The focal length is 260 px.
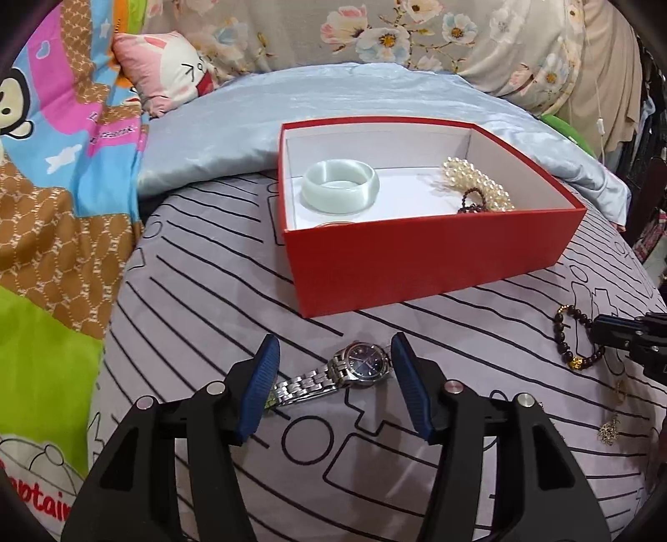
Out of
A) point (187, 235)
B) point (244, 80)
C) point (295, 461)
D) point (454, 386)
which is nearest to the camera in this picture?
point (454, 386)

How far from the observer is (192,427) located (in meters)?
0.055

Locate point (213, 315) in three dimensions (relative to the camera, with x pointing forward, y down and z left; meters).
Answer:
(0.149, 0.028, 0.077)

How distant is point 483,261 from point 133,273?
272 mm

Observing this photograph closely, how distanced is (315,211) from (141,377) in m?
0.188

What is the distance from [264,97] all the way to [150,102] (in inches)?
14.74

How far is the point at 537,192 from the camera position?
0.178m

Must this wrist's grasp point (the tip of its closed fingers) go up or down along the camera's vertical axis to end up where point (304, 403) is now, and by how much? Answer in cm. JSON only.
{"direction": "down", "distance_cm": 3.2}

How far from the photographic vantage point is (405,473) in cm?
9.0

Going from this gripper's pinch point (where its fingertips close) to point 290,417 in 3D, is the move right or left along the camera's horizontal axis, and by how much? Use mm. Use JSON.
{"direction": "left", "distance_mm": 21}

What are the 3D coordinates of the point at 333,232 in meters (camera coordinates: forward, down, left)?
(0.105, -0.016, 0.000)

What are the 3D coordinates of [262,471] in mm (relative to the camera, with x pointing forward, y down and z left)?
(90, 95, 33)

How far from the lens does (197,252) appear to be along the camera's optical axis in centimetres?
18.9

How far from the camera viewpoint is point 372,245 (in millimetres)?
114

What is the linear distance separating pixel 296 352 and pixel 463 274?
11.1cm

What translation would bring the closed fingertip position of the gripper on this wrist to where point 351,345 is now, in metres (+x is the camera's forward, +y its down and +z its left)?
(-0.001, 0.004, -0.009)

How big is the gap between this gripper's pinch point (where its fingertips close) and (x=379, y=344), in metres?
0.028

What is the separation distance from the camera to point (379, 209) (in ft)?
0.724

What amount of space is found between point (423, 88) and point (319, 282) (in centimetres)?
76.9

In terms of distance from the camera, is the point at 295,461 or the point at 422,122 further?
the point at 422,122

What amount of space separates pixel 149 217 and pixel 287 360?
0.242 m

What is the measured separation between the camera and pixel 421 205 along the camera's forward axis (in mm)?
226

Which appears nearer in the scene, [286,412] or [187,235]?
[286,412]

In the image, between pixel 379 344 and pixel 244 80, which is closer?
pixel 379 344

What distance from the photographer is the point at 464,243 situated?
0.407 ft

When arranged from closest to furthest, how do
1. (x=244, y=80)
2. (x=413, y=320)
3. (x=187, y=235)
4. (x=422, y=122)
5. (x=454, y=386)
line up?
(x=454, y=386), (x=413, y=320), (x=187, y=235), (x=422, y=122), (x=244, y=80)

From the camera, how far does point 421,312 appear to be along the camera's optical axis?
0.151m
